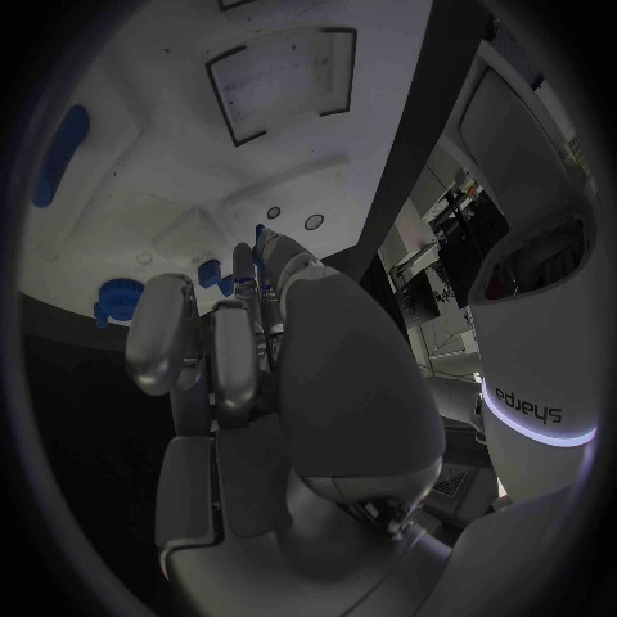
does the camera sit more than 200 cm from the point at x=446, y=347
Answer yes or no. yes
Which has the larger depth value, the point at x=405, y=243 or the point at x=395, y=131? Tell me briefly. The point at x=405, y=243 is farther.
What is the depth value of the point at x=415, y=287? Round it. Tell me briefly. I'd estimate 141 cm.
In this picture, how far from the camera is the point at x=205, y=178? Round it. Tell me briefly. 9 cm or so.
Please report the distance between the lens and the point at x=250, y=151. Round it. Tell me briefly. 9 cm, roughly.
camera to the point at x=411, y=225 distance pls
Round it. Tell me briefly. Roughly 133 cm from the viewpoint.
